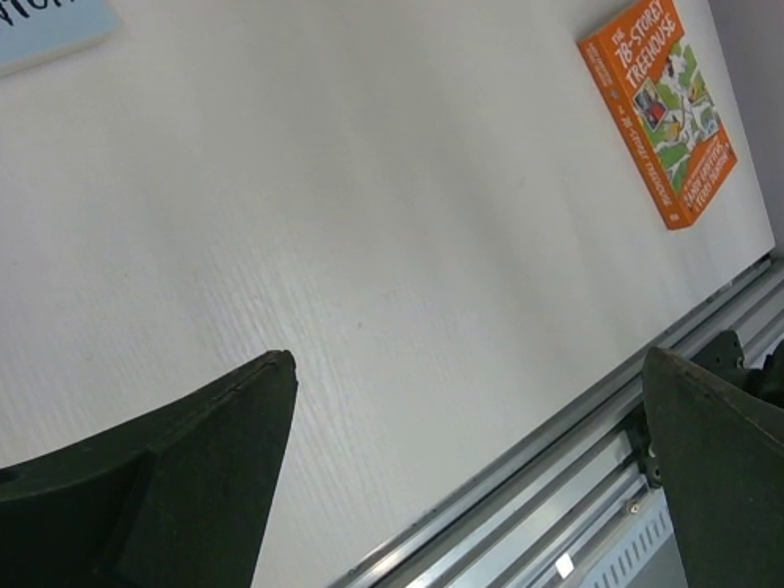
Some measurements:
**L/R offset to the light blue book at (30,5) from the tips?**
18.7 cm left to line up with the light blue book at (30,5).

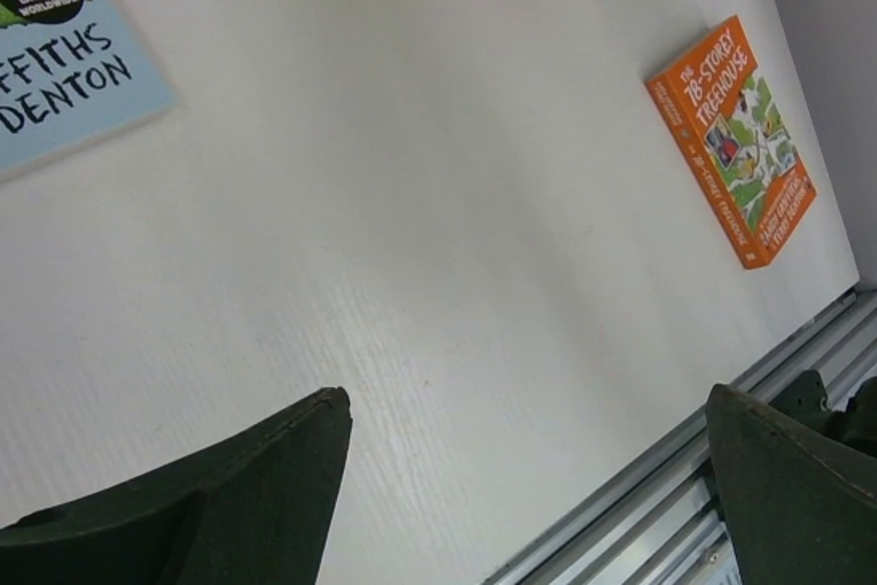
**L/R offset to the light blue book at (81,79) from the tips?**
19.3 cm left to line up with the light blue book at (81,79).

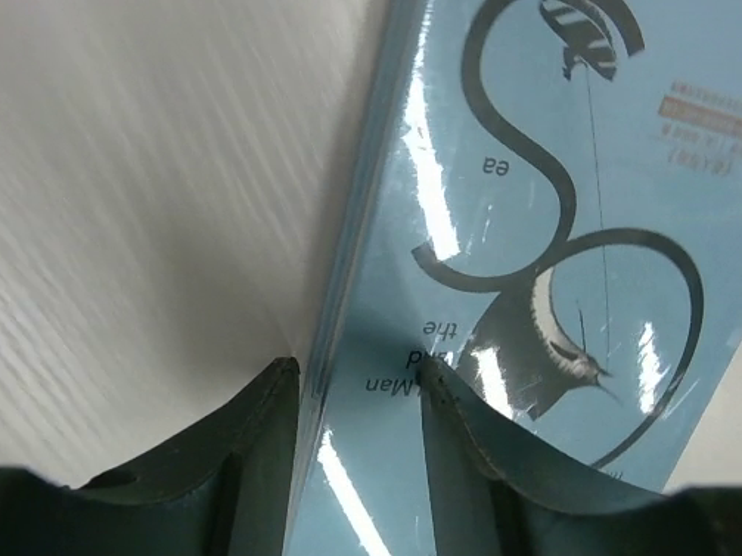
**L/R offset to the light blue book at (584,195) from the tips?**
5.8 cm right to line up with the light blue book at (584,195).

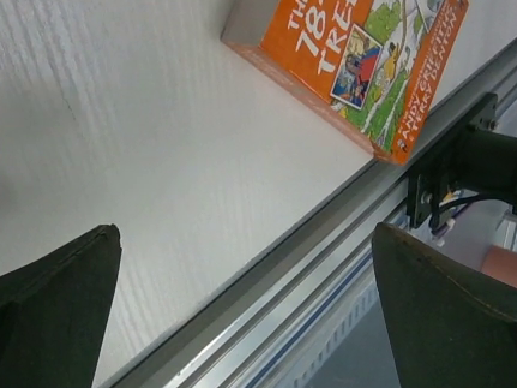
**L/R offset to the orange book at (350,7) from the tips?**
5.2 cm right to line up with the orange book at (350,7).

